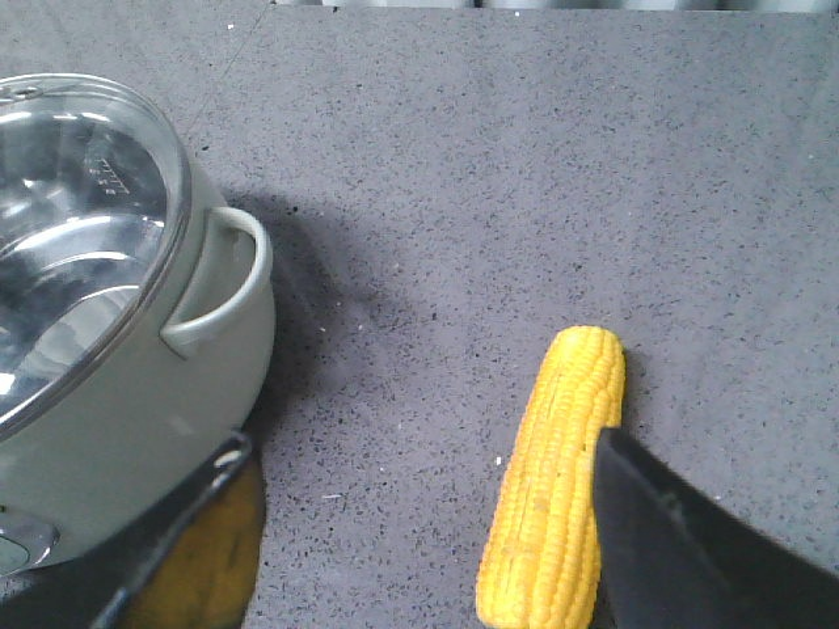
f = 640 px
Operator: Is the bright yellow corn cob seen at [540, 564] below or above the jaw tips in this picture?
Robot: Below
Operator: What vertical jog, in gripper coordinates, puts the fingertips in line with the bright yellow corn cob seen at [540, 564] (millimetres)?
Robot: Down 131 millimetres
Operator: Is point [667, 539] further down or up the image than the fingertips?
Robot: Down
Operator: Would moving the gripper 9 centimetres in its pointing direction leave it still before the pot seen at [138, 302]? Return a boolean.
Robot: True
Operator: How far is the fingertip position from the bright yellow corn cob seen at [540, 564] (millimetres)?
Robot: 185 millimetres
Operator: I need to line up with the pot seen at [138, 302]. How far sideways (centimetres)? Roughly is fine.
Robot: Left 12 centimetres
